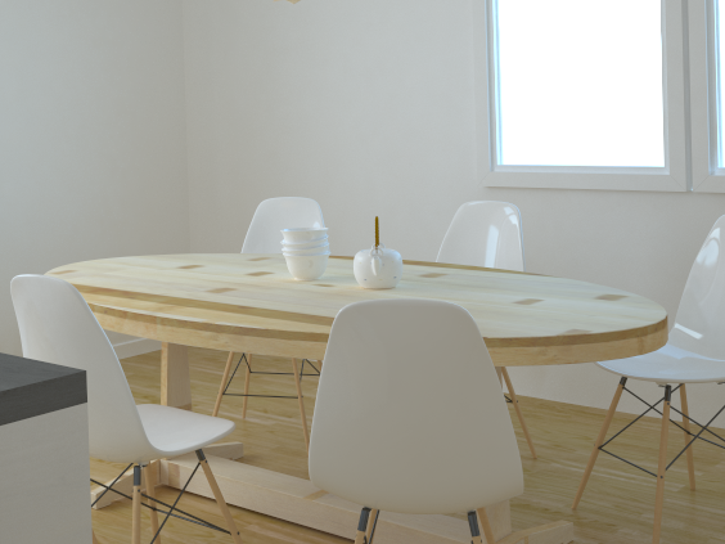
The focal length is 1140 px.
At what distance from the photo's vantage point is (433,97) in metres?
5.11

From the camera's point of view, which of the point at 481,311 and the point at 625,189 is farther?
the point at 625,189

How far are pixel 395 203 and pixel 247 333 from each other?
254 cm

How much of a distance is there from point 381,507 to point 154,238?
12.7 feet

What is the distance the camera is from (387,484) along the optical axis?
7.66 feet

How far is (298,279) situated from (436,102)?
5.87 ft

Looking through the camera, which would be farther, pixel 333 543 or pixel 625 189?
pixel 625 189

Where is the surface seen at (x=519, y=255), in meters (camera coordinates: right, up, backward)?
(0.56, 0.06, -4.10)

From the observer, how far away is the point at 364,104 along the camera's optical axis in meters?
5.35

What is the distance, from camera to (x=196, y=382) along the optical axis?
17.6 ft

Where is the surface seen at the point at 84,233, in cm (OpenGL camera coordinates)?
(-139, 19, -564)

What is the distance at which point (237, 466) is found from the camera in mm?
3830

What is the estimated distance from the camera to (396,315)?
2.19m

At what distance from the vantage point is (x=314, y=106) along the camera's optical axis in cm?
554

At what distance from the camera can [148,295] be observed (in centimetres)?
337

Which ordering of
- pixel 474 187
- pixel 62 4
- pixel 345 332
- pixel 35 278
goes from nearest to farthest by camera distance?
1. pixel 345 332
2. pixel 35 278
3. pixel 474 187
4. pixel 62 4

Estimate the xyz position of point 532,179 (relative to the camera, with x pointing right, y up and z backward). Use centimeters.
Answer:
(71, 39, -480)

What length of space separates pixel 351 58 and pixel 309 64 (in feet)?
0.89

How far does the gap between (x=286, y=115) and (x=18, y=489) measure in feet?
14.5

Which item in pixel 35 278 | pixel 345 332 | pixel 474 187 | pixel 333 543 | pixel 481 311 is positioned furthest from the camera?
pixel 474 187

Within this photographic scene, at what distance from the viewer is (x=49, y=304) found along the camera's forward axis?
259 centimetres

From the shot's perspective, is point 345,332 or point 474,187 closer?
point 345,332

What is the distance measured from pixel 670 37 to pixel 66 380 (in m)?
3.48
